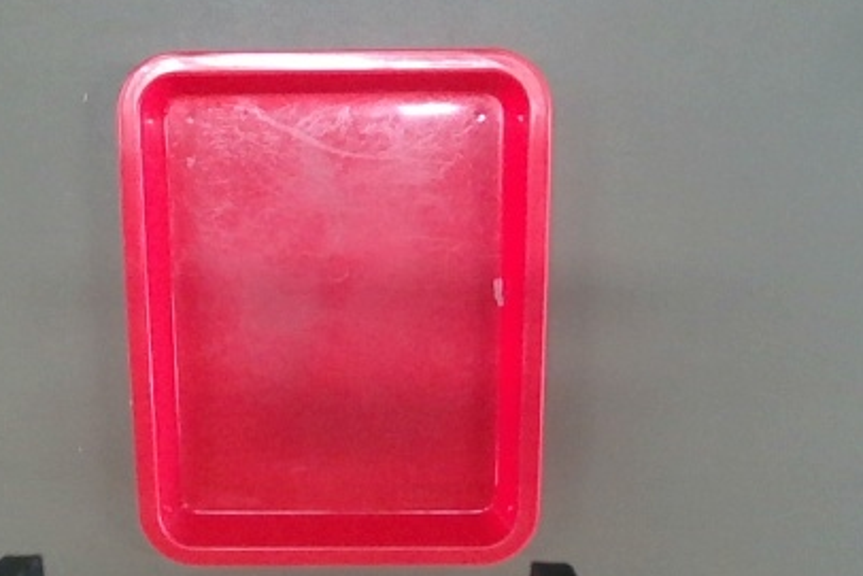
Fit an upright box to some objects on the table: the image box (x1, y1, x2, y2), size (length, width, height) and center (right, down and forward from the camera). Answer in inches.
- red plastic tray: [119, 51, 551, 563], [12.9, 10.4, 1.2], [-2.4, 0.7, 21.1] in

